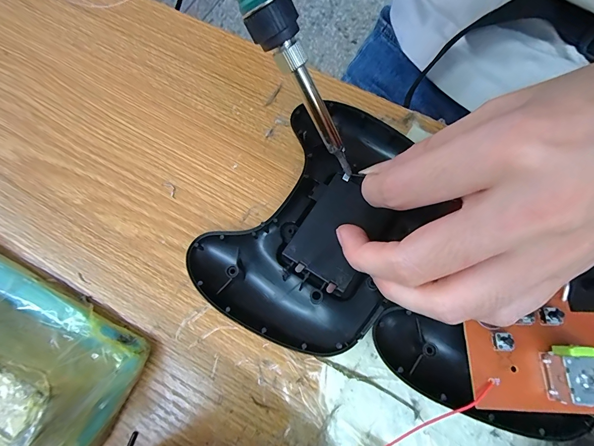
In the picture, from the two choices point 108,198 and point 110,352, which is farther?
point 108,198

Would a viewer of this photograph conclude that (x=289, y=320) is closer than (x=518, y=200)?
No

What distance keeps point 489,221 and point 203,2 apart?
156.9 cm

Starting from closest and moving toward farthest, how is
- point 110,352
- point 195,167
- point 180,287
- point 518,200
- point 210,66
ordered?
point 518,200, point 110,352, point 180,287, point 195,167, point 210,66

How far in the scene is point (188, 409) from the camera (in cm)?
14.9

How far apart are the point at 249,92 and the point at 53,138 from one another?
0.124m

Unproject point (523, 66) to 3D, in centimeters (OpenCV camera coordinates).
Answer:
(14.4, -10.0, 20.6)

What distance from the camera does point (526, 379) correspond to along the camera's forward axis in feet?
0.413

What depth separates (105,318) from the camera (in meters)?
0.157

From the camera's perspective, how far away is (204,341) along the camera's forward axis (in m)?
0.158

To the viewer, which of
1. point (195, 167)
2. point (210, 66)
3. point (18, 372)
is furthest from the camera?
point (210, 66)

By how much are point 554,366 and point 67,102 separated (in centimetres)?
29.1

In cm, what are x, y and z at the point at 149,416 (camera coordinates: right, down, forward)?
(-6.9, 9.0, 14.9)

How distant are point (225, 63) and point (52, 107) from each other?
0.374 feet

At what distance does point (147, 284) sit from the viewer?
0.552 ft

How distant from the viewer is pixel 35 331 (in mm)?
145

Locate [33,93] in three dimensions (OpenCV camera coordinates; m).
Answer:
(-0.174, -0.085, 0.212)

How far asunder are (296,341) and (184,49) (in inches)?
7.87

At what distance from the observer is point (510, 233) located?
97 millimetres

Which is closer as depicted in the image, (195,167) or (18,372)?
(18,372)

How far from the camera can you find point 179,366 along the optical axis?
0.156 m

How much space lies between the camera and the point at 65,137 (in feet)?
0.653

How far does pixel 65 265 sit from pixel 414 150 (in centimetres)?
18.8
